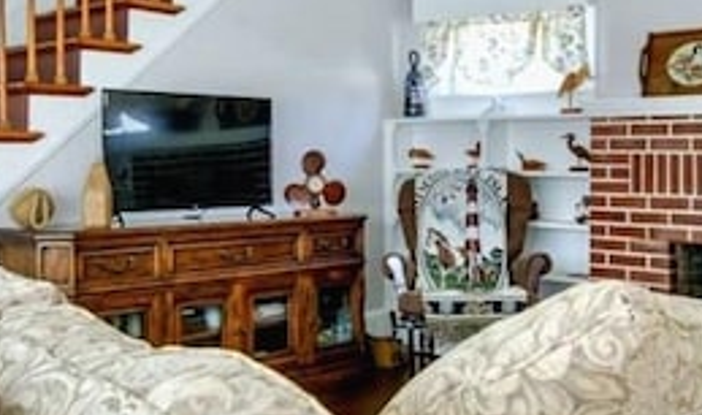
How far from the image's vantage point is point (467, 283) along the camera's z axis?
5.01 metres

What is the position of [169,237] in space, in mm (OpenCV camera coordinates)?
(-745, 130, 4489)

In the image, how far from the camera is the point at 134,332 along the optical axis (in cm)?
447

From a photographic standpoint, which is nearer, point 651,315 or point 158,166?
point 651,315

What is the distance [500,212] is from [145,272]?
172 centimetres

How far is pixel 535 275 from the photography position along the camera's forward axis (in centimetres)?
494

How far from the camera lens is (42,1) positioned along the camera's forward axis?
5416 mm

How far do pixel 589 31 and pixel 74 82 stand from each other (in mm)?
2496

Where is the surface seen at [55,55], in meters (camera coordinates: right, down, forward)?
(-1.28, -0.66, 4.85)

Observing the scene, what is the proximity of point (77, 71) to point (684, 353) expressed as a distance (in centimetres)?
402

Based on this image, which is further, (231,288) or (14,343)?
(231,288)

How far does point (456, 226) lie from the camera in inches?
200

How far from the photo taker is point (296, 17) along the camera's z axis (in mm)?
5584

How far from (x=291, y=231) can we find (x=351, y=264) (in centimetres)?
42

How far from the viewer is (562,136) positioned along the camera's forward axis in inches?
215

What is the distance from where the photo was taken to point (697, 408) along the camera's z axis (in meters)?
1.16

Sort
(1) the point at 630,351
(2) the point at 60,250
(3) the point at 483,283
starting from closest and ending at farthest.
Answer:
1. (1) the point at 630,351
2. (2) the point at 60,250
3. (3) the point at 483,283

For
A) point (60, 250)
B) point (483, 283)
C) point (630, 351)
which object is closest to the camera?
point (630, 351)

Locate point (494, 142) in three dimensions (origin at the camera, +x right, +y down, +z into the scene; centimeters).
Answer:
(78, -35, 565)

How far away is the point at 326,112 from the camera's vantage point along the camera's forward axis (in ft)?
18.7

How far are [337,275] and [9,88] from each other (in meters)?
1.68

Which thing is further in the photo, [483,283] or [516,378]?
[483,283]

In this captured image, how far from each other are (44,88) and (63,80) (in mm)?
156
